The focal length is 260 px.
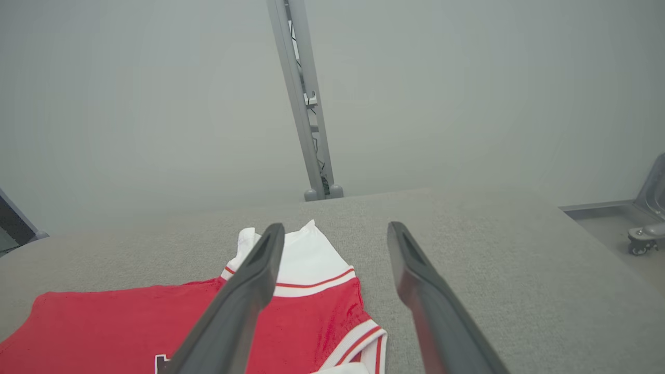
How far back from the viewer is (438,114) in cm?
63.8

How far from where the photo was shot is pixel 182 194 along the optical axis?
76.7 cm

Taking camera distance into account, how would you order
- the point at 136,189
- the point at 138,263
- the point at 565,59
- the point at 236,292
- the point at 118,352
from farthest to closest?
the point at 136,189 > the point at 565,59 > the point at 138,263 > the point at 118,352 > the point at 236,292

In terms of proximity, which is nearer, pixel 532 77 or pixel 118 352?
pixel 118 352

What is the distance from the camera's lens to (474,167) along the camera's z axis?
714mm

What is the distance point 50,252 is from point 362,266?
0.58m

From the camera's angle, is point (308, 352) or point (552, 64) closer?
point (308, 352)

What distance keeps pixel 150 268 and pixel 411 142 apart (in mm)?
627

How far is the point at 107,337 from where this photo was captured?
0.26 m

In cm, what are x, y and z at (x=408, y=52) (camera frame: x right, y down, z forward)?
(17.2, -34.9, 56.7)

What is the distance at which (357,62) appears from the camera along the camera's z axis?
0.58 m

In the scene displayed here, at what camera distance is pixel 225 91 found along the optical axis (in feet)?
2.02

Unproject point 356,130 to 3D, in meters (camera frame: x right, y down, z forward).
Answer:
(0.064, -0.204, 0.672)

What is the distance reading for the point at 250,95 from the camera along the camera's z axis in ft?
2.04

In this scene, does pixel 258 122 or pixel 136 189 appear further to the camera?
pixel 136 189

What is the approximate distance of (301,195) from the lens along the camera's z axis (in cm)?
77.7

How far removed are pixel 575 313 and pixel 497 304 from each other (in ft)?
0.23

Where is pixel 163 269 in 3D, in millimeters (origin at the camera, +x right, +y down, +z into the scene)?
(-229, 84, 345)

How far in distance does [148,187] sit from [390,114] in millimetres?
723

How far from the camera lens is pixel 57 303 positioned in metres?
0.31

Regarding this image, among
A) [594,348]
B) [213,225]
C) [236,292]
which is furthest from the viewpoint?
[213,225]

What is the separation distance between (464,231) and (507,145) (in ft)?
1.63

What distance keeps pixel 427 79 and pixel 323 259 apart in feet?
1.72
